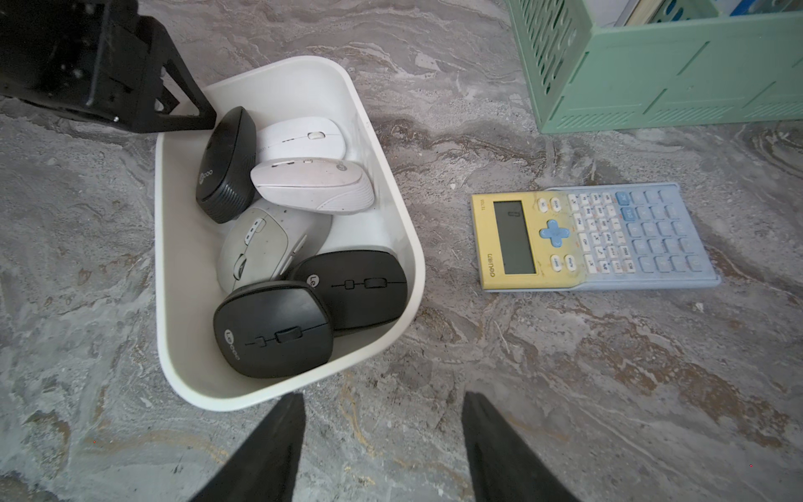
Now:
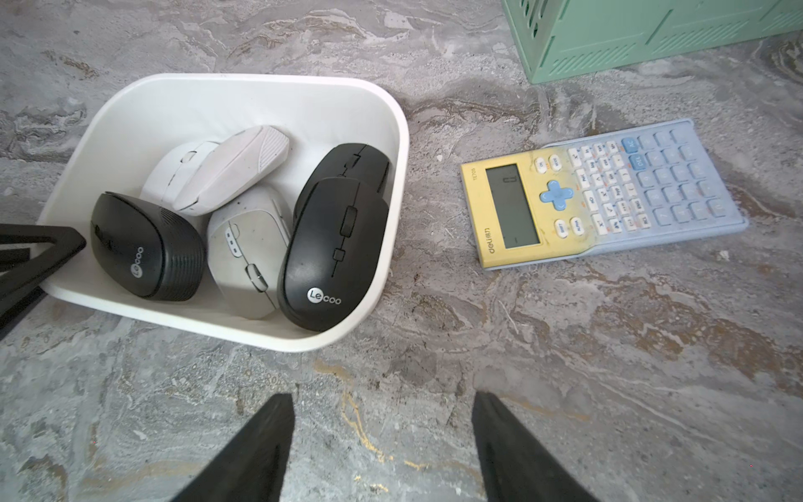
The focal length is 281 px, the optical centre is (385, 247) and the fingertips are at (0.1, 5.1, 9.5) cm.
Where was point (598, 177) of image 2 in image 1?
[592, 222]
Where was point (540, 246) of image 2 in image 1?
[536, 276]
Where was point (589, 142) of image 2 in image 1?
[587, 190]
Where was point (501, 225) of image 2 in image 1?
[503, 253]
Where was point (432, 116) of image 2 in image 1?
[450, 148]
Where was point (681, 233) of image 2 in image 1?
[662, 281]
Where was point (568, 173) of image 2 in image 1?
[566, 215]
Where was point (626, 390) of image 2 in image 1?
[603, 417]
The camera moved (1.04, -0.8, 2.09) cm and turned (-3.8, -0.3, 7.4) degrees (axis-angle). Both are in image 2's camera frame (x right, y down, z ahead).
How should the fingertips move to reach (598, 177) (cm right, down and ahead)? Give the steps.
Match in image 1: (592, 222)
Lens distortion: small
With the camera's turn undone = (592, 222) rotated by (3.8, 0.3, -7.4) degrees = (590, 176)
Shift in x = 590 − 598 = -8 px, too small to triangulate
Depth ≈ 19.7 cm
Right of the camera ≈ 15.0 cm
Down from the camera ≈ -4.6 cm
Offset = (right, down, depth) − fingertips = (15.0, -4.6, 19.7) − (0.1, 5.1, 9.5) = (14.9, -9.7, 10.2) cm
Is that point where the fingertips would close? no
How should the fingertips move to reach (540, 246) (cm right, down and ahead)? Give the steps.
Match in image 1: (536, 276)
Lens distortion: small
With the camera's turn undone = (536, 276) rotated by (3.8, 0.3, -7.4) degrees = (539, 238)
Shift in y = 238 − 246 = -8 px, too small to triangulate
Depth ≈ 19.1 cm
Right of the camera = (x − centre x) × depth ÷ focal length = (540 − 385) × 19.1 ÷ 281 = 10.5 cm
Down from the camera = (y − centre y) × depth ÷ focal length = (246 − 247) × 19.1 ÷ 281 = -0.1 cm
Offset = (right, down, depth) − fingertips = (10.5, -0.1, 19.1) − (0.1, 5.1, 9.5) = (10.4, -5.2, 9.6) cm
Is that point where the fingertips would close? no
